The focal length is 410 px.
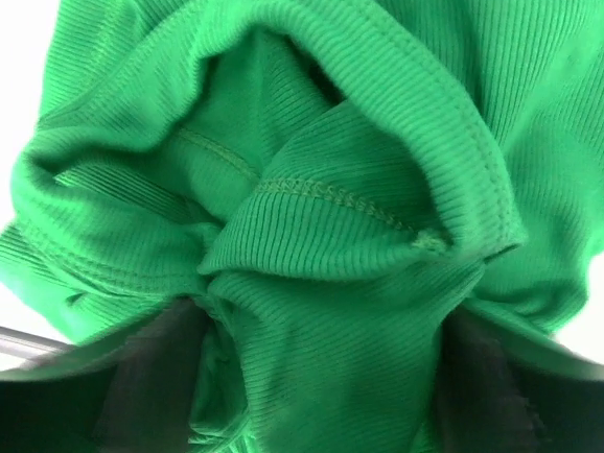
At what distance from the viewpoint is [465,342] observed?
90 millimetres

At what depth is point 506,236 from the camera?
0.092 meters

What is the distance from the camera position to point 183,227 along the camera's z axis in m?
0.129

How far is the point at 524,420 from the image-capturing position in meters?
0.064

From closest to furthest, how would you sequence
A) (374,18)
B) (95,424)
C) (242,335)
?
(95,424)
(374,18)
(242,335)

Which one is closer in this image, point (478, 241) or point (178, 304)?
point (478, 241)

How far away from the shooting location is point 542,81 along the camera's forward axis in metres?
0.100

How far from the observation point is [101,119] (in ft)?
0.397

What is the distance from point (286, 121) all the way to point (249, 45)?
22 millimetres

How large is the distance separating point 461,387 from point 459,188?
0.150 ft

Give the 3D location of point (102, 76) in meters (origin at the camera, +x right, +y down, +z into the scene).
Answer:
(-0.059, -0.044, 0.123)

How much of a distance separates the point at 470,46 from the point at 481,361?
74 millimetres

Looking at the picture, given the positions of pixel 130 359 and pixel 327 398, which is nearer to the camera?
pixel 130 359

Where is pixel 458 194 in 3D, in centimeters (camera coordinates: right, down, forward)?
(3.4, -0.7, 8.8)

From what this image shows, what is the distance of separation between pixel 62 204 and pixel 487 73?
12.0cm

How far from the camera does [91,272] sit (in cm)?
12.1

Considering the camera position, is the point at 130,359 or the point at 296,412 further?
the point at 296,412

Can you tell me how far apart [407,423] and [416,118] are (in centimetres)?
7.6

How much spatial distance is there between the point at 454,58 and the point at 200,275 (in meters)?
0.090

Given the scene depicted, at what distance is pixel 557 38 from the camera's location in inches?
3.65

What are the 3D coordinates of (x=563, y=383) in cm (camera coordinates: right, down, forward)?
(3.6, 2.2, 5.4)

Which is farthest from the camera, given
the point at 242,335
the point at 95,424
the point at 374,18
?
the point at 242,335

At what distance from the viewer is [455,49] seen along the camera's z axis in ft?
0.332
